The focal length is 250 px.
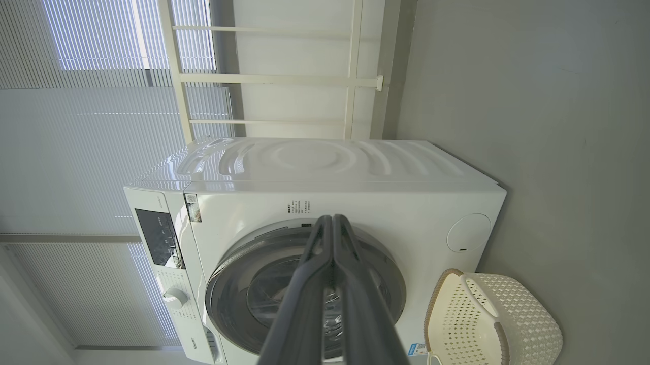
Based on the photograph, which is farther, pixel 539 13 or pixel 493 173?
pixel 493 173

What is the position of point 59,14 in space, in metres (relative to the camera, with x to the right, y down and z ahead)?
(-1.212, -0.767, 1.063)

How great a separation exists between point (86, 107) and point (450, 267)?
173.5 centimetres

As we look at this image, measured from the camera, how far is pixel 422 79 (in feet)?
3.22

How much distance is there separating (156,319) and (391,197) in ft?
7.16

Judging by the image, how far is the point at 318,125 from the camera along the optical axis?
1.28m

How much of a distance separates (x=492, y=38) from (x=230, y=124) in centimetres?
110.7

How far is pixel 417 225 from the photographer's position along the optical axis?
535 mm

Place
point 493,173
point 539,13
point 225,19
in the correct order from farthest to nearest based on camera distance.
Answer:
point 225,19 → point 493,173 → point 539,13

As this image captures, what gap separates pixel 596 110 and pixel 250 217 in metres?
0.60

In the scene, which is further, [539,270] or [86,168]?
[86,168]

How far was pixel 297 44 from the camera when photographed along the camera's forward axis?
3.680 ft

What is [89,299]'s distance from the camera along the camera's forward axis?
5.660ft

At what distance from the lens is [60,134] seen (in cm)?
126.4

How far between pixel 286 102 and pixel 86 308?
212.6cm

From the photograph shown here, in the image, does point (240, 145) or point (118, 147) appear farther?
point (118, 147)

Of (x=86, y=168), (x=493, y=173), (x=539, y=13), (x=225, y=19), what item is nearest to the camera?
(x=539, y=13)

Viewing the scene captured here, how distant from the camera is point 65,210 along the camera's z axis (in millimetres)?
1434

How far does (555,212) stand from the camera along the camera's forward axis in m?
0.43

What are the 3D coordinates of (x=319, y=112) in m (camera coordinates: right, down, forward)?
(-0.021, -0.346, 1.251)

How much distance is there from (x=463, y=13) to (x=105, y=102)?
1588 millimetres

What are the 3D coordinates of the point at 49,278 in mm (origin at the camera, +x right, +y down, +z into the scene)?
(-1889, 670, 1625)

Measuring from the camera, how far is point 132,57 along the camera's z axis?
1156mm
